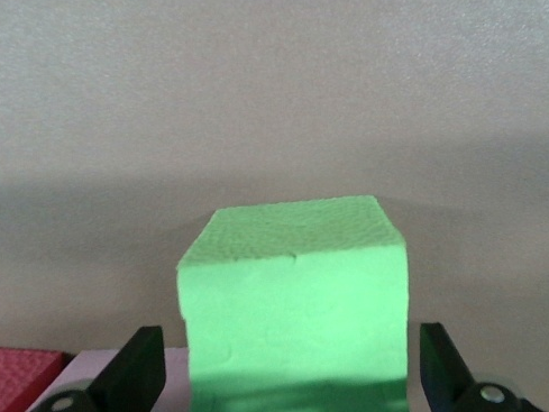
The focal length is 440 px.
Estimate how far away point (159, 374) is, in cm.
14.5
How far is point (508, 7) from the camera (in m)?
0.159
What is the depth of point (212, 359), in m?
0.110
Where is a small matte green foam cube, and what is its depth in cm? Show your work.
Location: (293, 287)
Edge pixels: (186, 320), (407, 317)
Apparent span = √((407 − 186)² + (320 − 317)²) = 221 px
Physical span ≈ 5.6 cm
Distance from the camera = focal length × physical span ÷ apparent span = 440 × 5.6 ÷ 221 = 11.1 cm
